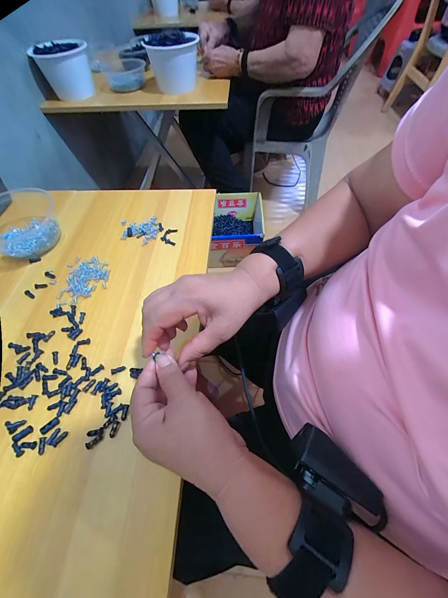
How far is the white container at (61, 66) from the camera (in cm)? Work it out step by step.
Edges: (27, 54), (87, 54)
Physical span ≈ 18.4 cm
Span in the image = 87 - 27 = 60 px
Focal length ≈ 250 px
Depth = focal length · physical span / span in the image = 250 · 18.4 / 60 = 76.7 cm
